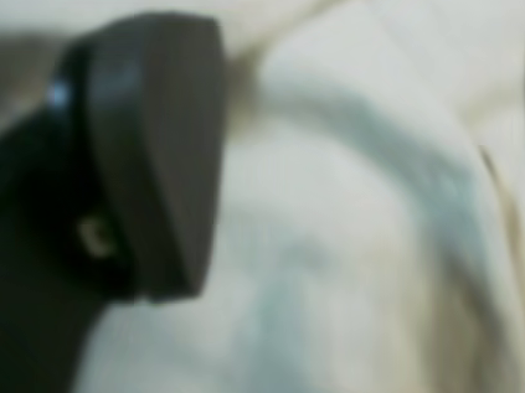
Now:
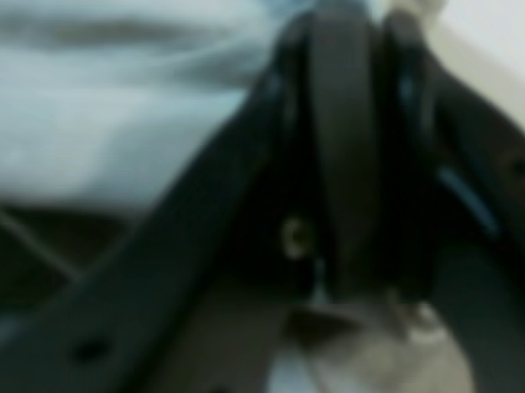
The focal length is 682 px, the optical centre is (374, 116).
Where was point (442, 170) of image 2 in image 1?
on the gripper
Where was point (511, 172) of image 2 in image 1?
on the gripper
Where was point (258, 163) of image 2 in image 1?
on the gripper
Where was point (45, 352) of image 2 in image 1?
on the gripper
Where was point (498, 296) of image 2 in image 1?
on the gripper
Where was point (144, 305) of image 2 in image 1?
on the gripper
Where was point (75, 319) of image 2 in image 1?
on the gripper
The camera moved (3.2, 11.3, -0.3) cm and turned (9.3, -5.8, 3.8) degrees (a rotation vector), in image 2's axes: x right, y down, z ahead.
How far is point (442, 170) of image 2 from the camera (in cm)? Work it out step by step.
Match in image 1: it moves with the camera, so can't triangulate
Depth by eye ≈ 8.9 cm
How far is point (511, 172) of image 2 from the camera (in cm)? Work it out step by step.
Match in image 1: it moves with the camera, so can't triangulate
Depth by eye ≈ 8.2 cm
